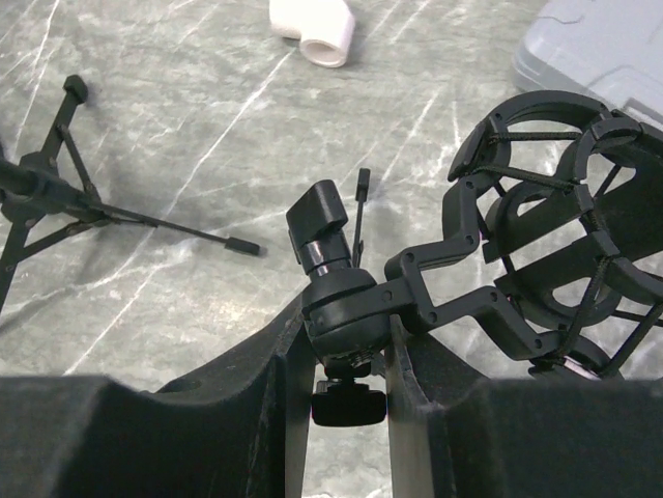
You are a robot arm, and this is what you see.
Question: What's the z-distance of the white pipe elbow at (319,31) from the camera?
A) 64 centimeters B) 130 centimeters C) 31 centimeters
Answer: C

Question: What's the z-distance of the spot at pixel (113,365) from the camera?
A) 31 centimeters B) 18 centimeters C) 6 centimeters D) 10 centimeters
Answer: A

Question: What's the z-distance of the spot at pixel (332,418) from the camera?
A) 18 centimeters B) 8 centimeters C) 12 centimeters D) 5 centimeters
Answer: C

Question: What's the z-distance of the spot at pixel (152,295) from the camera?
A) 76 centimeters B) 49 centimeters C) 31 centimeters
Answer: C

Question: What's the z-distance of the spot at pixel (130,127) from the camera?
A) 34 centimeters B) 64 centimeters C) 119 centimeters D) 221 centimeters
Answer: A

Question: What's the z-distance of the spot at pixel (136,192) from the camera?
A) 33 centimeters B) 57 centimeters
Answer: A

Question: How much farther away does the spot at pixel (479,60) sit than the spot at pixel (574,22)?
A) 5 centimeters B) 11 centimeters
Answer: A

